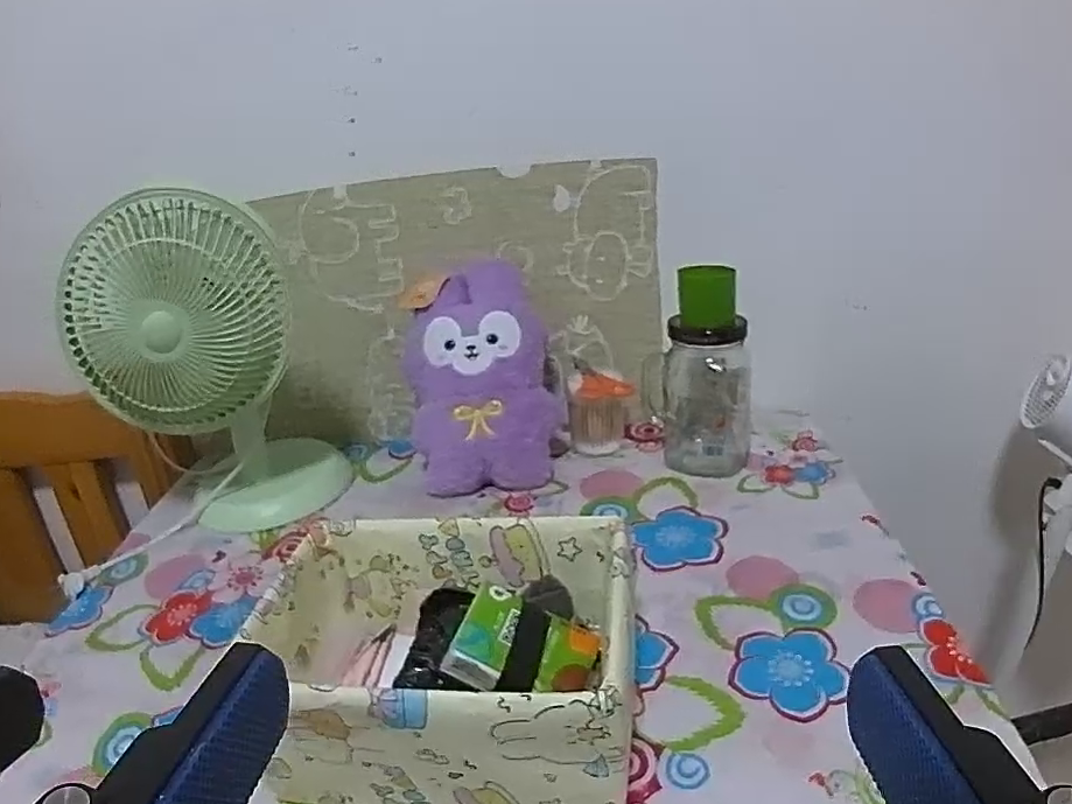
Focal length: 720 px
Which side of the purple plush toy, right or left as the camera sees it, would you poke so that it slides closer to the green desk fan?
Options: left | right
right
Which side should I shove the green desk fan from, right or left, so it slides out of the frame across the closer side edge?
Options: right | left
right
